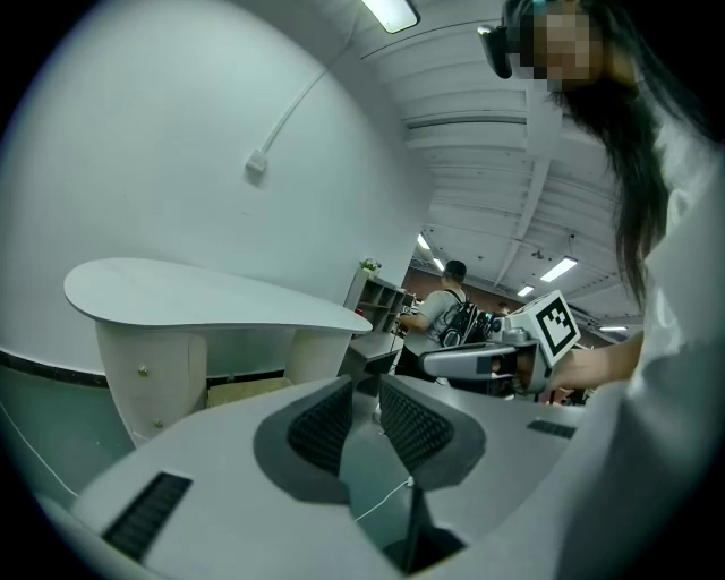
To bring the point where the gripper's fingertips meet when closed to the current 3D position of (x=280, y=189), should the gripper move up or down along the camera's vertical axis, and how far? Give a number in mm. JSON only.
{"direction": "up", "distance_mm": 593}

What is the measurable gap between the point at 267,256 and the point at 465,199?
8.306 feet

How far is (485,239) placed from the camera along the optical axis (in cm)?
268.5

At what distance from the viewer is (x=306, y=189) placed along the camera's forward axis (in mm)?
893

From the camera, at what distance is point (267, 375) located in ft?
3.531

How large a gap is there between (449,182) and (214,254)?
2.500 m

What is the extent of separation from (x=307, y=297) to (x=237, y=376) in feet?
2.364

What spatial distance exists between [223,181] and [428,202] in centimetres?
219.8

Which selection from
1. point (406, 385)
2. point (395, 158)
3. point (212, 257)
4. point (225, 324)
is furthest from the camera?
point (395, 158)

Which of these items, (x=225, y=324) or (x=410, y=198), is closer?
(x=225, y=324)

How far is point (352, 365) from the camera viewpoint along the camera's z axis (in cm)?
133.1

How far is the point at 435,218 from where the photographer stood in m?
2.878

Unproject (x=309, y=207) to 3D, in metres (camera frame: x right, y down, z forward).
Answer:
(-0.321, -0.499, 0.954)

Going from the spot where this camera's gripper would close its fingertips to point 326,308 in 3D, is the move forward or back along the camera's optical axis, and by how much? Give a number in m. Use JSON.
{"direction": "forward", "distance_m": 0.748}

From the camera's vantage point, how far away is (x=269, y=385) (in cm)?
60.4

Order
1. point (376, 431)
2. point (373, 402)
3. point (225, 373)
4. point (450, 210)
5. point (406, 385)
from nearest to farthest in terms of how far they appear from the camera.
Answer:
point (406, 385) → point (225, 373) → point (376, 431) → point (373, 402) → point (450, 210)

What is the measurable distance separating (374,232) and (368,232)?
76mm

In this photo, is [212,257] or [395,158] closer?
[212,257]

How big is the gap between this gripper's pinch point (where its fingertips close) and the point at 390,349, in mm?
1526

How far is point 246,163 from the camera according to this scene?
60.9 cm

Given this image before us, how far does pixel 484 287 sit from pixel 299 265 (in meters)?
5.246

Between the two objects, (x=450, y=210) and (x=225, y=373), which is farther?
(x=450, y=210)

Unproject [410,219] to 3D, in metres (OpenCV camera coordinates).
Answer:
(0.543, -0.808, 1.826)

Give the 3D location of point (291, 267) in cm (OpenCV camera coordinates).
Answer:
(-43.9, -13.7, 100.5)

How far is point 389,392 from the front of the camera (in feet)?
0.309

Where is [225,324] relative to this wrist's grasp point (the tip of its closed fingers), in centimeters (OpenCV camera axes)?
(-33.9, 3.0, 23.5)

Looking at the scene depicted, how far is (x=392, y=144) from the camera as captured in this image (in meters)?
1.232
